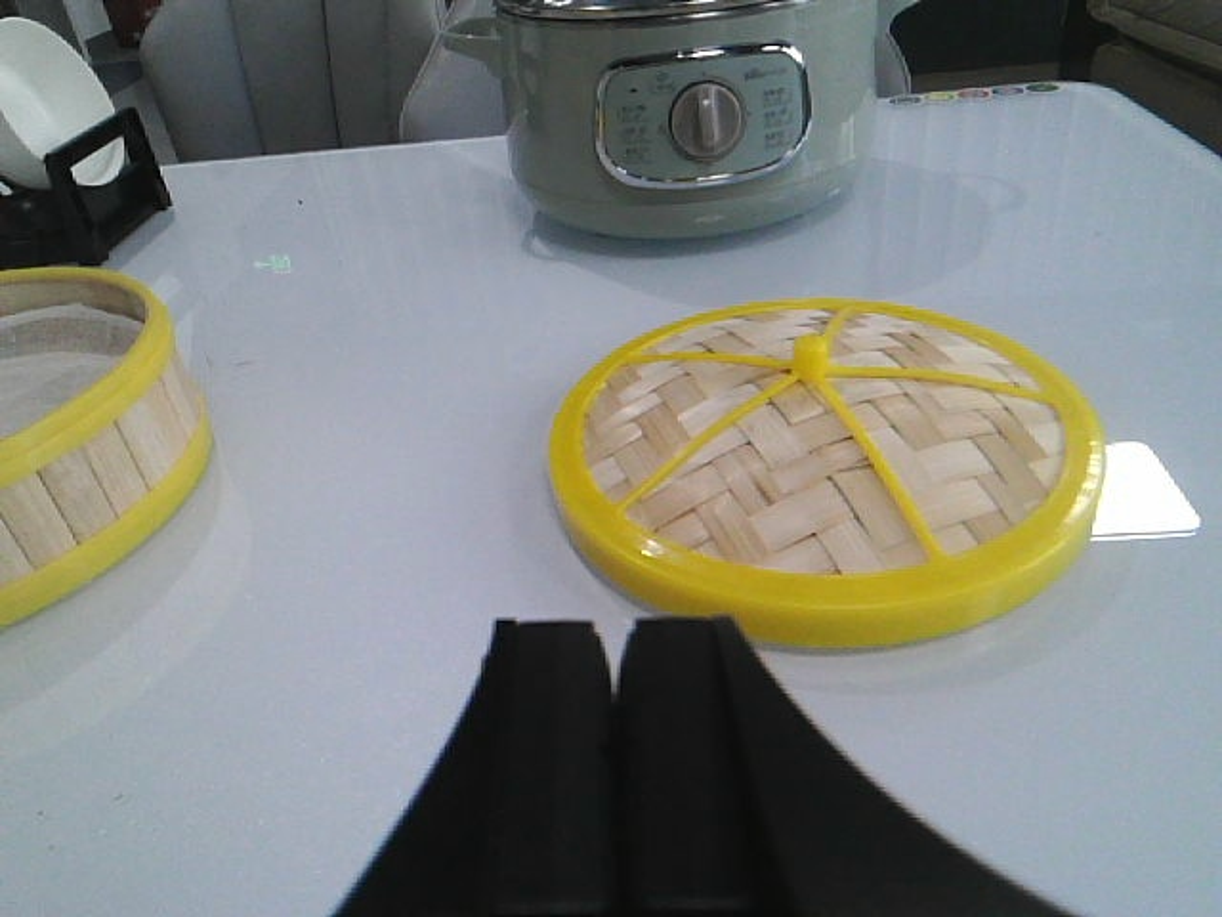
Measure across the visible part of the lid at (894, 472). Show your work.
Physical size ≈ 20.5 cm
Opposite edges: (552, 472), (1100, 472)
Apparent size = 1100 − 552 = 548 px
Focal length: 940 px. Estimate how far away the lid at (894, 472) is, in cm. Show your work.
Depth = focal length × physical size ÷ apparent size = 940 × 20.5 ÷ 548 = 35.2 cm
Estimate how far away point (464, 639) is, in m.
0.335
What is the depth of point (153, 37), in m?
1.368
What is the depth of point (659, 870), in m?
0.077
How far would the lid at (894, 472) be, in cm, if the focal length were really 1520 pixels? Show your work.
Depth = focal length × physical size ÷ apparent size = 1520 × 20.5 ÷ 548 = 56.9 cm
